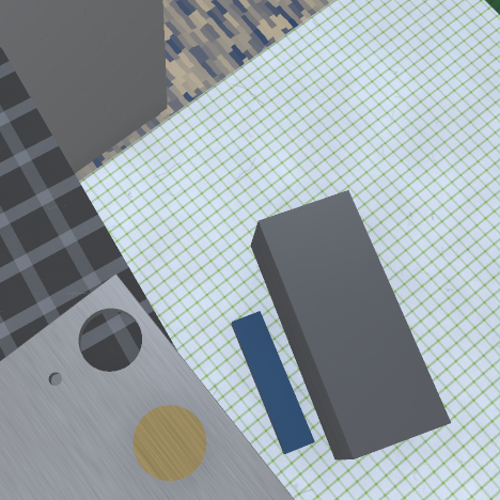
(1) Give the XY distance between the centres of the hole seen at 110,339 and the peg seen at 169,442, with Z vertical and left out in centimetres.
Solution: 7
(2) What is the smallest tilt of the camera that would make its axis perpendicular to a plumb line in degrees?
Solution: 74
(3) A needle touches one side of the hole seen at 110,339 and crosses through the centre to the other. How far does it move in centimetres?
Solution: 4
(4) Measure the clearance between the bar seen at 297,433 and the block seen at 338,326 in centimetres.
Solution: 1
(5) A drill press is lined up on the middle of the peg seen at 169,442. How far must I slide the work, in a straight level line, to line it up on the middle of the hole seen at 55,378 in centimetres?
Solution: 8
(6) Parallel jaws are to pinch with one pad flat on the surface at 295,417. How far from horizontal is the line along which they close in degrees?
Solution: 90
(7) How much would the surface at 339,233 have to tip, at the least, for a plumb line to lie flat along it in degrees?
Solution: 90
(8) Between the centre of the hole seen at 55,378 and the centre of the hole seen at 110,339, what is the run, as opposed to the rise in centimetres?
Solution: 4
